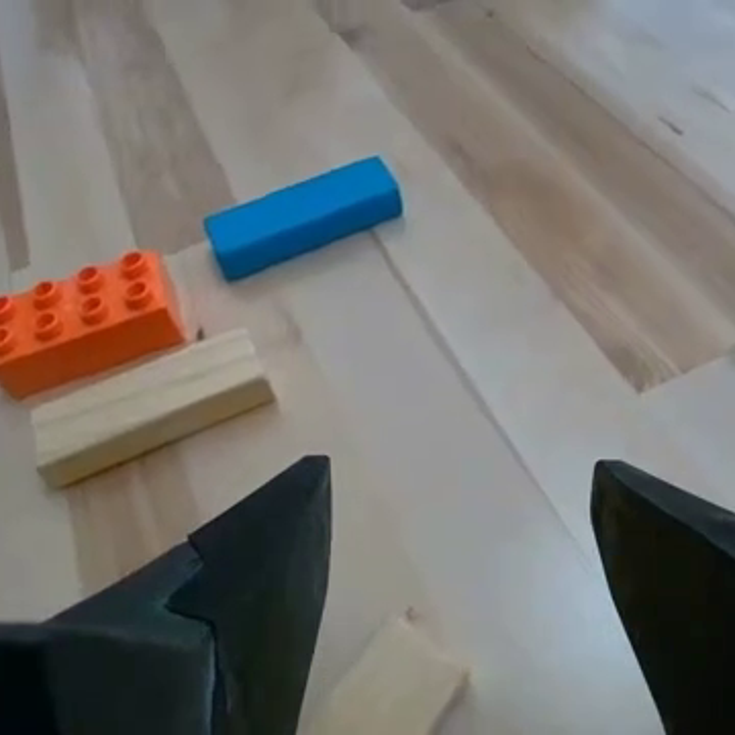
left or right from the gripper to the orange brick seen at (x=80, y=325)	left
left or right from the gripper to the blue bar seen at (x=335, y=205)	left
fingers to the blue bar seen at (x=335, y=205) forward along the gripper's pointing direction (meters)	0.167
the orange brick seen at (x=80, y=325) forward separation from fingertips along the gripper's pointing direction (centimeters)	12.1
